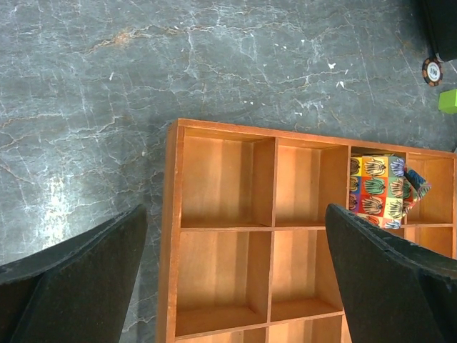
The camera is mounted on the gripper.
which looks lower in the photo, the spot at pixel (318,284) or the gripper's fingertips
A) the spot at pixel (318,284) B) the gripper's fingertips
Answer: A
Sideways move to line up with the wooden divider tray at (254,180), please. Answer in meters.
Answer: Right: 0.017m.
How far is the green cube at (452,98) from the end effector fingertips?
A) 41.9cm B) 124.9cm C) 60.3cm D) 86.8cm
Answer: A
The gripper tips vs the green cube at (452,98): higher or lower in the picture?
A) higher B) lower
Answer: B
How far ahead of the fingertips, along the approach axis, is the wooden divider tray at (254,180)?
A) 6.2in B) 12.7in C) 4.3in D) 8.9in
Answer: C
